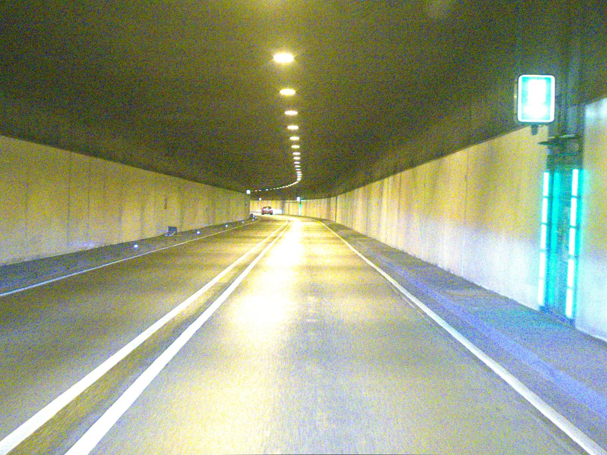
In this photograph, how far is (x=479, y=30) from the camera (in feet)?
83.1

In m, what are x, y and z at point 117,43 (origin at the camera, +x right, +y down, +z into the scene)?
(-3.88, -3.82, 27.16)

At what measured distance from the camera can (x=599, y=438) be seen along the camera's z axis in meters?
8.99

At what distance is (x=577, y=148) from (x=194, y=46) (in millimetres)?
12759

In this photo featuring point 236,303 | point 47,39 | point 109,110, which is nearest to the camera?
point 236,303

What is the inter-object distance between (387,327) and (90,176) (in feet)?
67.7

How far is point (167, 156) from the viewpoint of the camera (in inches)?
2144

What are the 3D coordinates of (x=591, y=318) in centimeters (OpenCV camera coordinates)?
(326, 103, 1467)

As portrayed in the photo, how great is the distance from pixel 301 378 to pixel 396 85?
23.1 metres

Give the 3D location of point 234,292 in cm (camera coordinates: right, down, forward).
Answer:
(-124, 116, 2330)

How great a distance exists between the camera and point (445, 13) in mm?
21898

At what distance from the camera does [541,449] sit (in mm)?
8595

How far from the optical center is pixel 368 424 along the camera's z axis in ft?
30.9

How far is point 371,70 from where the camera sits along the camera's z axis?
31026 millimetres

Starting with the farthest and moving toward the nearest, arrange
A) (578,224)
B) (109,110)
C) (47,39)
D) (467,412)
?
1. (109,110)
2. (47,39)
3. (578,224)
4. (467,412)

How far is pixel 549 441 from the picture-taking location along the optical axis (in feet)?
28.8

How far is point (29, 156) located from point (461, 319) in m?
13.1

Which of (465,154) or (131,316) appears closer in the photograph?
(131,316)

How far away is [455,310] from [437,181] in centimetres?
1546

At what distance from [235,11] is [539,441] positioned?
676 inches

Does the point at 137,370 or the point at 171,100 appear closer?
the point at 137,370

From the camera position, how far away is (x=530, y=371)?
502 inches

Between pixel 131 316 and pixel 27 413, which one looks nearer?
pixel 27 413
